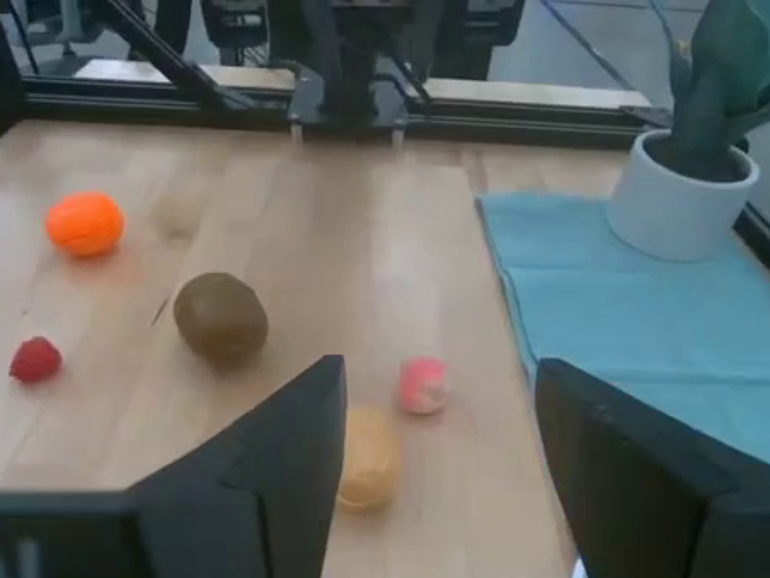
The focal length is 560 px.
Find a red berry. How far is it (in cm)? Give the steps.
Position in the image: (36, 364)
Opposite edges: (25, 382), (48, 342)
Apparent span = sqrt((48 - 25)**2 + (382 - 342)**2) = 46 px
Real span ~ 2.6 cm
Depth = focal length * real span / apparent span = 560 * 2.6 / 46 = 31.7 cm
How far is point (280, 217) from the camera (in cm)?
47.7
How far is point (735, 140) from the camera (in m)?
0.424
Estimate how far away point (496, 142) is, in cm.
61.5
